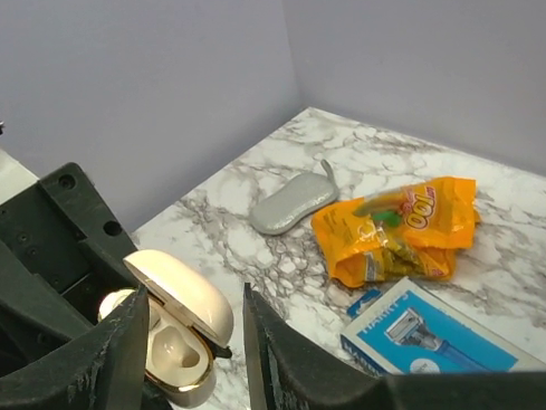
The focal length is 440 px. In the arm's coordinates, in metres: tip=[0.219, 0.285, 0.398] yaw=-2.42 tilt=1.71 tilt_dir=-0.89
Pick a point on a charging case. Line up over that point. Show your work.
Charging case: pixel (191, 314)
Spot straight below the gripper: (194, 302)
Error right in the picture ≈ -0.002 m
Error up in the picture ≈ -0.002 m
Picture right, in the arm's axes = (cos(yaw), sin(yaw)) = (cos(-2.42), sin(-2.42)) = (-0.751, -0.661)
Picture up, in the arm's axes = (-sin(yaw), cos(yaw)) = (0.661, -0.751)
Move = error right × picture right + error up × picture up = -0.002 × (-0.751, -0.661) + (-0.002) × (0.661, -0.751) = (0.000, 0.003) m
Goal = tip + move = (0.219, 0.285) + (0.000, 0.003) = (0.219, 0.288) m
Length of the move = √(0.000² + 0.003²) = 0.003 m
Lined up before moving (within 0.02 m)? 0.003 < 0.02, so yes
